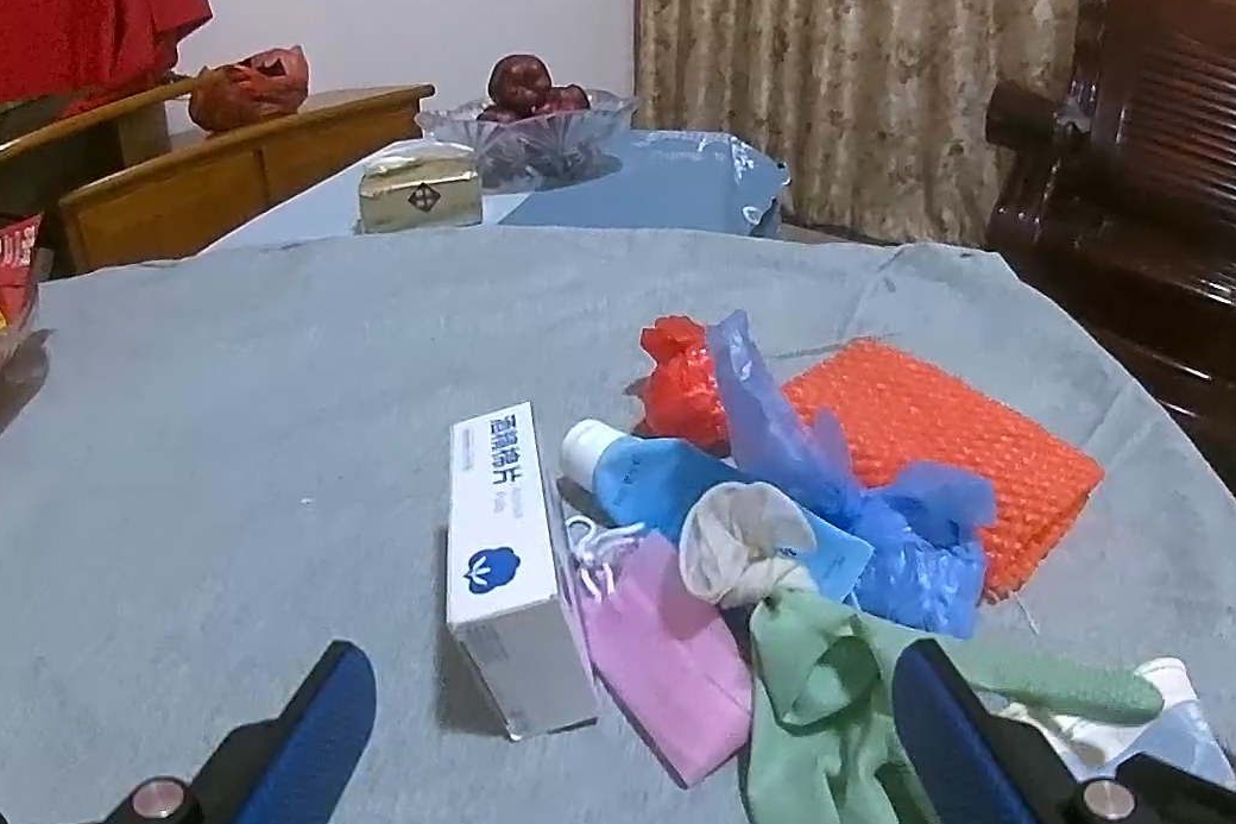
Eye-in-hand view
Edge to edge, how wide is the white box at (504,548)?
3.2 cm
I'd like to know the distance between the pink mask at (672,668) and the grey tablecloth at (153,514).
26.9 cm
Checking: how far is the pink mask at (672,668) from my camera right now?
21.8 cm
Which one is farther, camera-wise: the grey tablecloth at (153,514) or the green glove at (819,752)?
The grey tablecloth
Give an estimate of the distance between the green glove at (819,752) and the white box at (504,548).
10.8 cm
